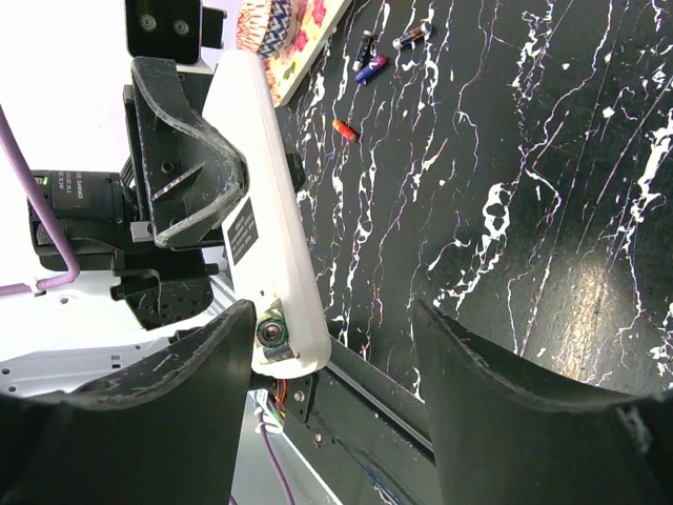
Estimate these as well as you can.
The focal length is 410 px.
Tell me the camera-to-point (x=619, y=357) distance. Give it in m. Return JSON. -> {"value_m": 0.252}
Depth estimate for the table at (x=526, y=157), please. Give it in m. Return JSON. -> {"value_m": 0.307}
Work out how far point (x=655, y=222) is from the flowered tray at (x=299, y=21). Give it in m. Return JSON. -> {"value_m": 0.516}
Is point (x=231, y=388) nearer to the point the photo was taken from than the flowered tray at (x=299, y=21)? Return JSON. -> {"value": true}
